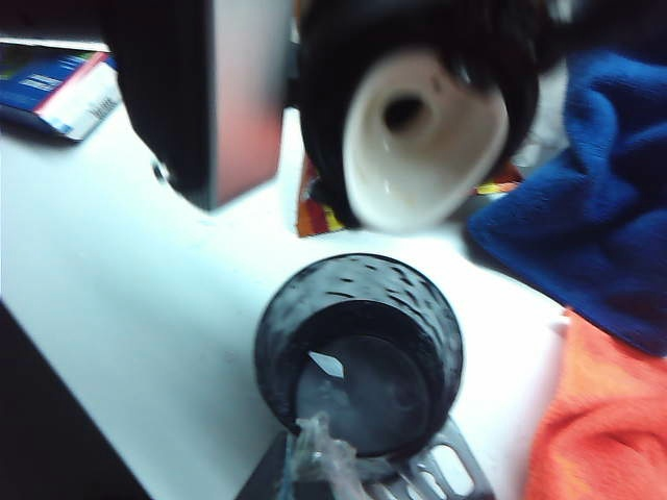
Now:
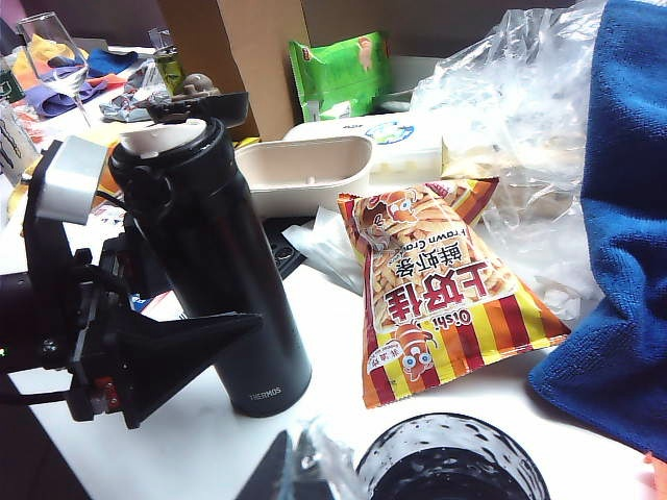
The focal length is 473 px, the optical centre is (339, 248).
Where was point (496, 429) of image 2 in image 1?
[422, 276]
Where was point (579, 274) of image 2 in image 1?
[547, 118]
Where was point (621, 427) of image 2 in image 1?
[547, 279]
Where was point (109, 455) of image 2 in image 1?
[18, 260]
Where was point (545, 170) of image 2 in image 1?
out of view
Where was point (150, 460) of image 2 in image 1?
[62, 269]
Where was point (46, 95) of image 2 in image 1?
out of view
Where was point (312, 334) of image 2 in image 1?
hidden
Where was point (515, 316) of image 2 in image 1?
hidden
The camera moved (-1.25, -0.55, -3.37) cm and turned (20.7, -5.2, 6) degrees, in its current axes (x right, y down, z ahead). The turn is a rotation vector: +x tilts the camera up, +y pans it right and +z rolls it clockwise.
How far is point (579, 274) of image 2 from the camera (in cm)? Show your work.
Same point in image 1: (547, 118)
Lens distortion: small
With the camera's turn undone = (547, 118) rotated by (-20.7, 5.2, -6) degrees = (585, 267)
Parallax in y = 267 - 274 = -7 px, too small to triangulate
Depth ≈ 35.9 cm
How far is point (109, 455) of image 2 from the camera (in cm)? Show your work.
Same point in image 1: (18, 260)
Lens distortion: small
With the camera's turn undone = (18, 260) rotated by (-20.7, 5.2, -6) degrees = (64, 468)
Parallax in x = 64 - 109 = -45 px
Pixels from centre = 64 - 339 = -275 px
Depth = (focal length × move right - pixels from centre × move ahead) / parallax = (473 × (-1.25) - (-275) × (-3.37)) / (-45) = (-591.25 - 926.75) / (-45) = -1518 / (-45) = 33.7 cm
